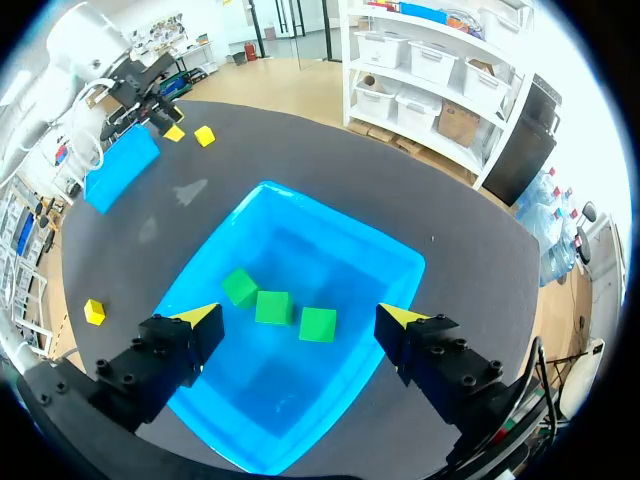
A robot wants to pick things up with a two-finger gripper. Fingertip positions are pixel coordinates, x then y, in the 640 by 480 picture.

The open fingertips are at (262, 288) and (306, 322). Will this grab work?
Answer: No

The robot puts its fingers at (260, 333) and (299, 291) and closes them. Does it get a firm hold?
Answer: Yes

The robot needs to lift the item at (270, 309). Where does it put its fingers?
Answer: [[276, 333], [280, 289]]

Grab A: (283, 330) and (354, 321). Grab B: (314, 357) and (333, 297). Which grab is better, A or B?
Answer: B

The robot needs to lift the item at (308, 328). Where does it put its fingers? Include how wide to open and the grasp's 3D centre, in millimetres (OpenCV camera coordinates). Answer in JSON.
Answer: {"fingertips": [[318, 292], [318, 361]], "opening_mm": 68, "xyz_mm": [11, 89, 187]}

